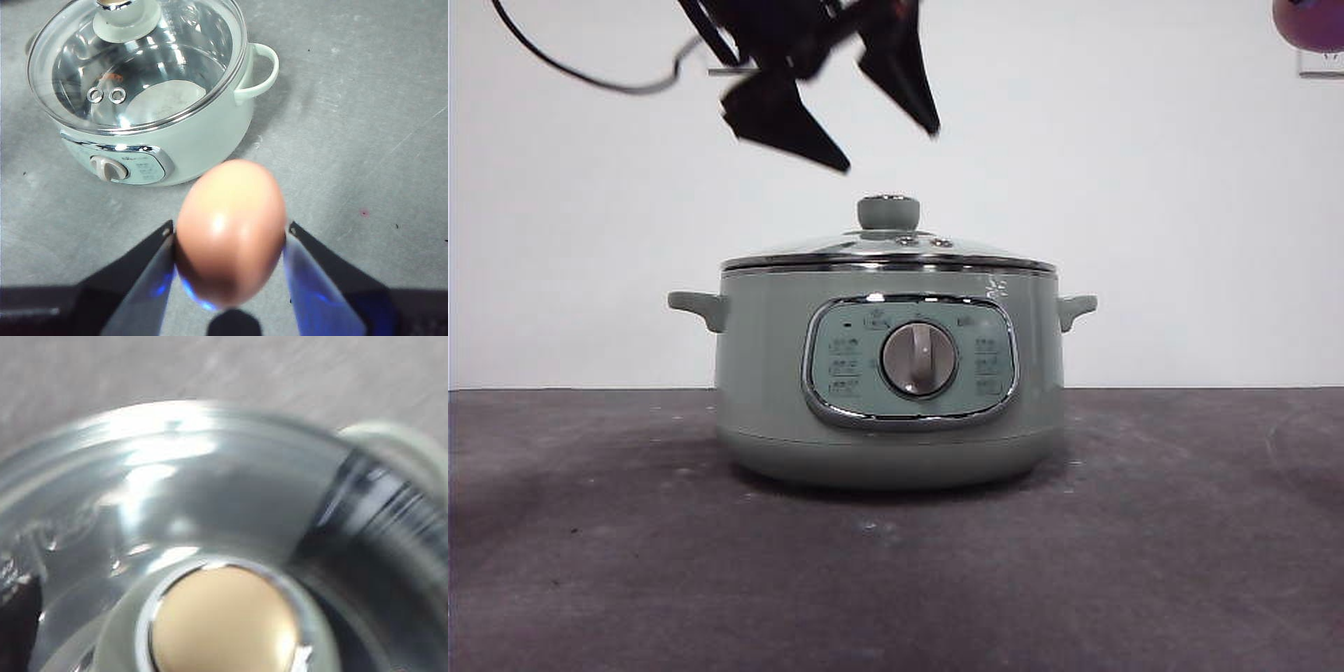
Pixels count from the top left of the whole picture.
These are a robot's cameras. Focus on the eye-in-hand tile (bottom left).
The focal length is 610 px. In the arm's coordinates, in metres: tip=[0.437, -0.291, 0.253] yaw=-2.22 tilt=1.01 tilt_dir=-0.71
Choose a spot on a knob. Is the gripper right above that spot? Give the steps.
Knob: pixel (222, 643)
Where the gripper would land: (237, 651)
Offset right in the image ~ -0.004 m
Offset up in the image ~ 0.002 m
Image right, in the arm's axes = (cos(yaw), sin(yaw)) = (cos(-2.22), sin(-2.22)) = (-0.605, -0.797)
Image up, in the arm's axes = (-sin(yaw), cos(yaw)) = (0.797, -0.605)
Move = offset right * image right + offset up * image up = -0.004 * (-0.605, -0.797) + 0.002 * (0.797, -0.605) = (0.004, 0.002) m
Goal = tip + move = (0.437, -0.291) + (0.004, 0.002) = (0.441, -0.289) m
Length of the move = sqrt(0.004**2 + 0.002**2) = 0.004 m
Lined up (within 0.02 m)? 0.004 < 0.02, so yes
